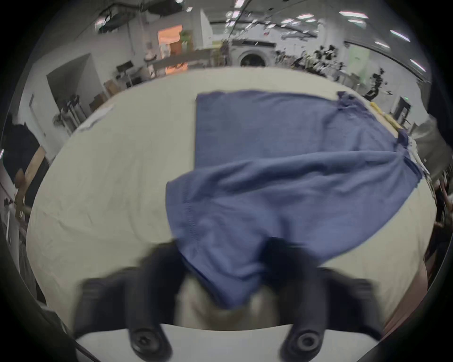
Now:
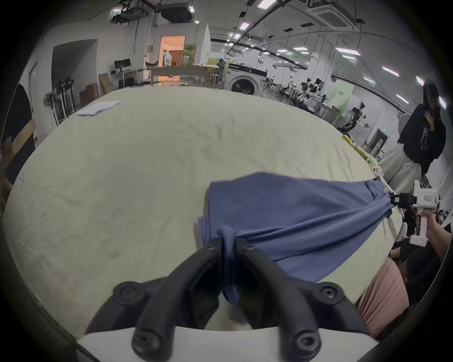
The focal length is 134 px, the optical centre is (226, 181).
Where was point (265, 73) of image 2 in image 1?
[272, 44]
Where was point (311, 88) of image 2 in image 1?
[326, 56]
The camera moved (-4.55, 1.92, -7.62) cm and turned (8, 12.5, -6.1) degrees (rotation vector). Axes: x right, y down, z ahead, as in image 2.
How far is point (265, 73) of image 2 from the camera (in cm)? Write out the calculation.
Same point in image 1: (272, 44)
Lens distortion: too large to triangulate
Depth ≈ 146.4 cm
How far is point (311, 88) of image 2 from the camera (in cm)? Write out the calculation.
Same point in image 1: (326, 56)
Lens distortion: too large to triangulate
Depth ≈ 340.6 cm
